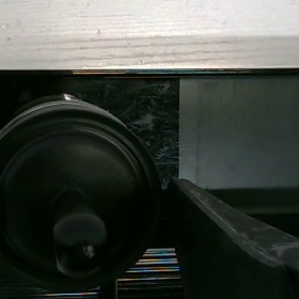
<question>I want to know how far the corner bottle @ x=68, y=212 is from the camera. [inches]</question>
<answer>4.5 inches.</answer>
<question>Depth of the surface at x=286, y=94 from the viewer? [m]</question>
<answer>0.266 meters.</answer>
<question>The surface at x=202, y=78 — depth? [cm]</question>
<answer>25.2 centimeters.</answer>
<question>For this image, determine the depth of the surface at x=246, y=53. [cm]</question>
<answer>25.9 centimeters.</answer>
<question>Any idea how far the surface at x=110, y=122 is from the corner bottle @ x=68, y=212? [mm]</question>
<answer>34 millimeters.</answer>
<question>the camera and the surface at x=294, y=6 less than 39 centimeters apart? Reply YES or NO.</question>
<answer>YES.</answer>
